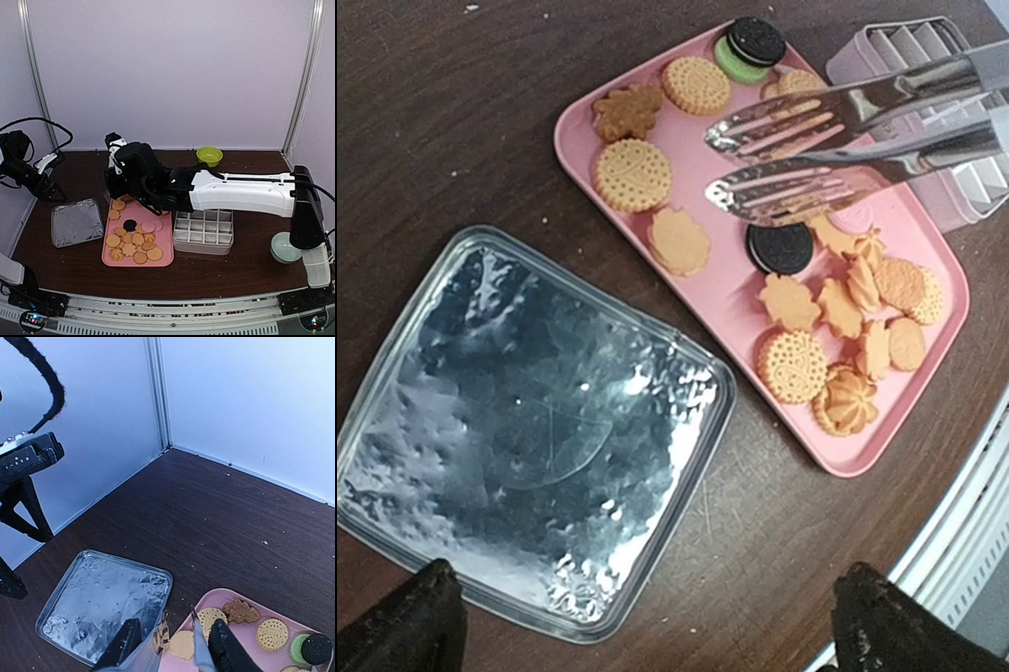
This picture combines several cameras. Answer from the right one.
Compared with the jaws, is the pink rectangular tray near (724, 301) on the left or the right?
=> Right
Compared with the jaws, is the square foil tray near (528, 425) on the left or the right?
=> Left
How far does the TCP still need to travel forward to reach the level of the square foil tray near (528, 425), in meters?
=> Roughly 0.146 m
